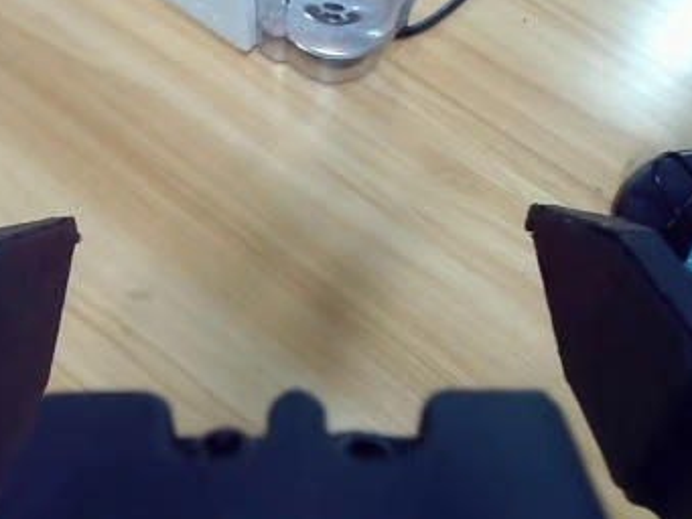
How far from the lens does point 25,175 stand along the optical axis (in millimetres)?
332

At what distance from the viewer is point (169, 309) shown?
0.322 meters

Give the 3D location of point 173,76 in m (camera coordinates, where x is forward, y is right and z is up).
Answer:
(0.359, -0.105, 0.112)

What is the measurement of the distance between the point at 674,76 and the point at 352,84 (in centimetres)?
20.5

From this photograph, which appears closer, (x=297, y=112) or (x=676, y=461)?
(x=676, y=461)

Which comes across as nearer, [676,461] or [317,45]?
[676,461]

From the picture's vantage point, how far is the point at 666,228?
35.4 cm

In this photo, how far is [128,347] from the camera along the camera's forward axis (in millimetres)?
314

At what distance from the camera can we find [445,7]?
1.266 ft

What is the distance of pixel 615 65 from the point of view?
1.293 ft

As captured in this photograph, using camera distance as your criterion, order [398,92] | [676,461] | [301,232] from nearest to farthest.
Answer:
1. [676,461]
2. [301,232]
3. [398,92]

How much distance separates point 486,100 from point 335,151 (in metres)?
0.100

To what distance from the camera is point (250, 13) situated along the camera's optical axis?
33.3cm

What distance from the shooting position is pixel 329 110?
36.5 centimetres

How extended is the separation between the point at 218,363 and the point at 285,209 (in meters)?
0.095

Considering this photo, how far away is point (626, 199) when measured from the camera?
14.21 inches

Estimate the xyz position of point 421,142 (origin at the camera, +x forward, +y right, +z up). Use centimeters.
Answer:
(36.5, 4.5, 7.0)

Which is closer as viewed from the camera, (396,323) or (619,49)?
(396,323)

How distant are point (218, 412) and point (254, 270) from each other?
3.10 inches

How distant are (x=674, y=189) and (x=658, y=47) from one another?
0.103 m

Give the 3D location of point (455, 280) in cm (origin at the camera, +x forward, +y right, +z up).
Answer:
(34.5, 6.1, -1.2)

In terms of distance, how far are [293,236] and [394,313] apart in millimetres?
71

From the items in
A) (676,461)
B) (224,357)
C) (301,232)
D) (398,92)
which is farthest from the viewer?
(398,92)
